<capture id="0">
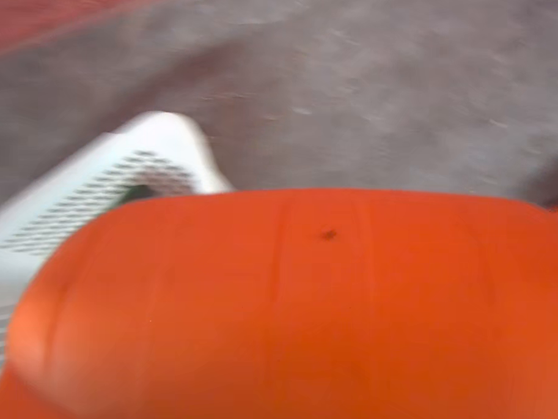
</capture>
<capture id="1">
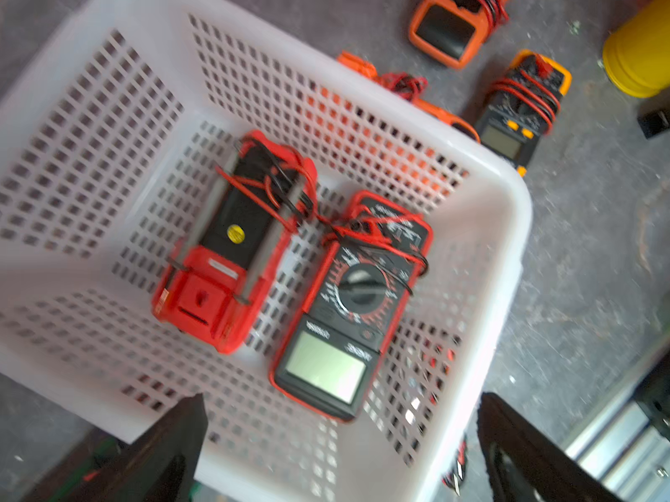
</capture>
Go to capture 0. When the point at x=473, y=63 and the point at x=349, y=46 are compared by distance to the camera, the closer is the point at x=473, y=63.
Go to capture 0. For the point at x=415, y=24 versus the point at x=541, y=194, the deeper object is the point at x=415, y=24.
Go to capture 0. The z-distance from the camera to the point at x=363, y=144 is 13.4 inches.
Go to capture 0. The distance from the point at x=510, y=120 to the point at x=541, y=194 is 2.2 inches.
